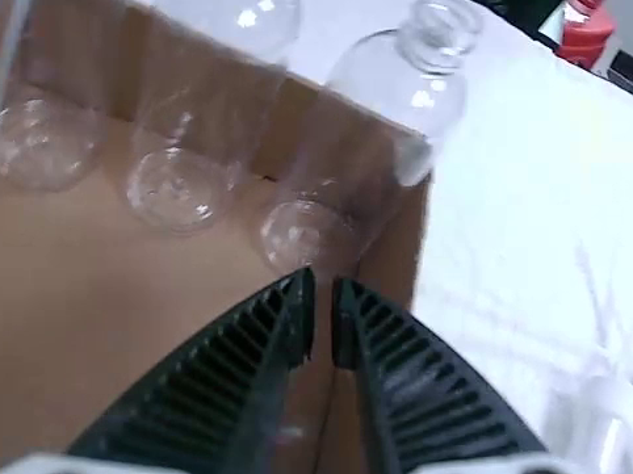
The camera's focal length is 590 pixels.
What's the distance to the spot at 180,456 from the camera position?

0.088m

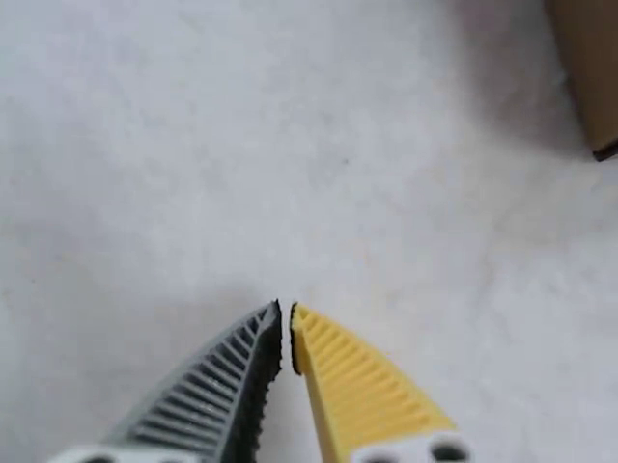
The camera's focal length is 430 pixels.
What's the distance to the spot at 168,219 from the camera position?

0.166m

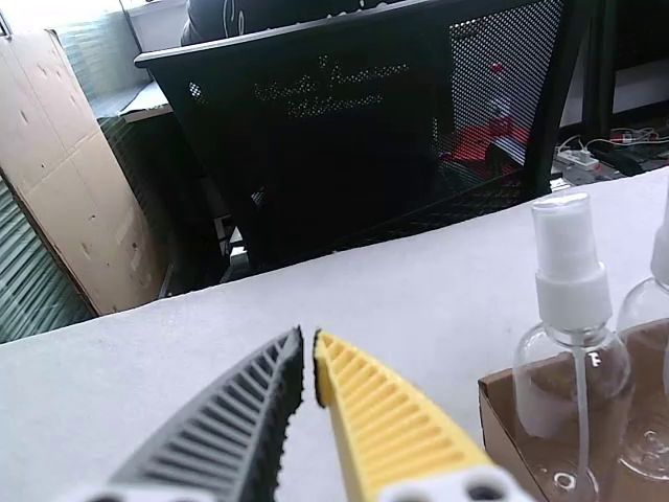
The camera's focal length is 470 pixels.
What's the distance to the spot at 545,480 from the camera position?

0.197m

